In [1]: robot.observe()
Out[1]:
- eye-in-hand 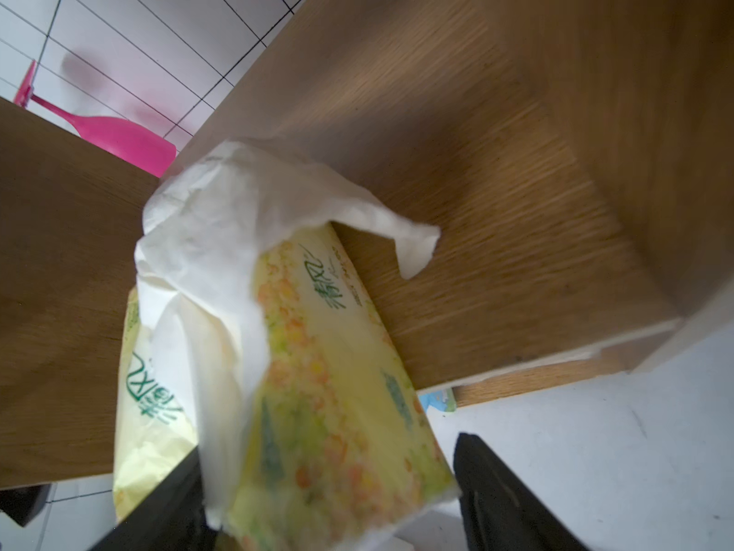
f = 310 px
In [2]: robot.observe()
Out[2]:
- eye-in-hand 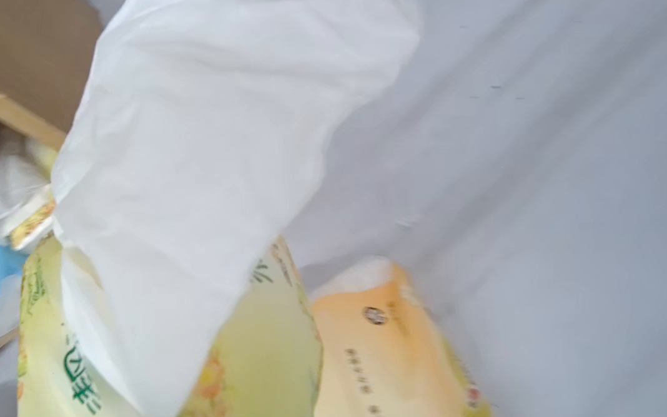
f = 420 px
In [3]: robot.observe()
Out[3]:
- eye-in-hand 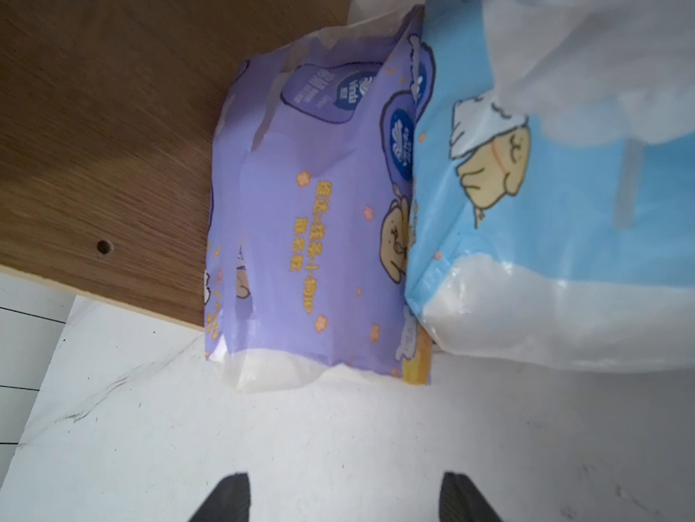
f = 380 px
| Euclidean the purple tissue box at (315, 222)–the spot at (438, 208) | 0.047m |
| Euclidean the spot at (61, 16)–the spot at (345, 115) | 0.133m |
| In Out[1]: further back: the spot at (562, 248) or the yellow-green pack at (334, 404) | The spot at (562, 248) |
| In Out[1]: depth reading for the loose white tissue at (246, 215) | 0.084m |
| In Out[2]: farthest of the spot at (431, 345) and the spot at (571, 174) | The spot at (571, 174) |
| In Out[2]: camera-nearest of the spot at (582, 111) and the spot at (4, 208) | The spot at (4, 208) |
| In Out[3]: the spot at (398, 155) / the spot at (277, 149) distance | 0.049m |
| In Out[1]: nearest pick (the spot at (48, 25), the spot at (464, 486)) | The spot at (464, 486) |
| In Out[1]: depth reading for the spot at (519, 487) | 0.075m |
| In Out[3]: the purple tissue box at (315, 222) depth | 0.144m |
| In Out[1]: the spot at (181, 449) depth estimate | 0.079m |
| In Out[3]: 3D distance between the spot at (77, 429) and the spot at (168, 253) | 0.336m |
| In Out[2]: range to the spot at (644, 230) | 0.271m |
